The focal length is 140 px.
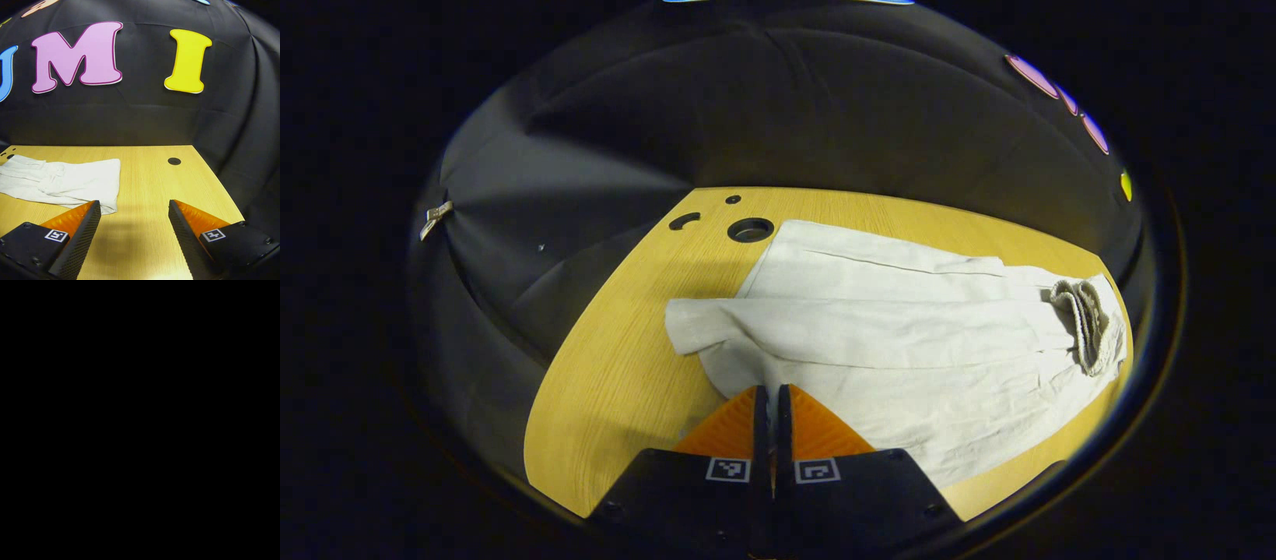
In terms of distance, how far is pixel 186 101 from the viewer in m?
0.506

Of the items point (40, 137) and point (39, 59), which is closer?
point (39, 59)

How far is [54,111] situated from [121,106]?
0.940 ft

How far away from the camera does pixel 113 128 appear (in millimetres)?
566

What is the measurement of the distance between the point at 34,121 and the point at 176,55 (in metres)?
0.688

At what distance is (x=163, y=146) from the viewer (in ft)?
2.153

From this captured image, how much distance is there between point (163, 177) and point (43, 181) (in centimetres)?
42.9

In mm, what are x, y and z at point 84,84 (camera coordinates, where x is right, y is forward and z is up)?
(-199, 427, 230)

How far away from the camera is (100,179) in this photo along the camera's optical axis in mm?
414

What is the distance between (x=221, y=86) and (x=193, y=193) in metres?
0.490

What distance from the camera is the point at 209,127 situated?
58.6 centimetres

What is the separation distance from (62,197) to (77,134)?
33.8 centimetres

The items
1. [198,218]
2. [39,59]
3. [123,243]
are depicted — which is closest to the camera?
[198,218]

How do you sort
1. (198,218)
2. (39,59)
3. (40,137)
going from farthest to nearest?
(40,137), (39,59), (198,218)

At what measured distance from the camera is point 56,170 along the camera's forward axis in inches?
17.27

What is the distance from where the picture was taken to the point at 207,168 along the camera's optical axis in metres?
0.501

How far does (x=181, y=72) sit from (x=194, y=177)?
0.438 metres

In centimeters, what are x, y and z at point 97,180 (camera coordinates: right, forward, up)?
(-13.7, 40.8, -14.9)

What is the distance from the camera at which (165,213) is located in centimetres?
31.5

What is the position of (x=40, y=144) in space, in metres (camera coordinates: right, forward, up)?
(-0.542, 0.596, -0.023)

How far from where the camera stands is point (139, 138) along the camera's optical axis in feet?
1.998

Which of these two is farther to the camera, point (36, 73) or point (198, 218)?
point (36, 73)
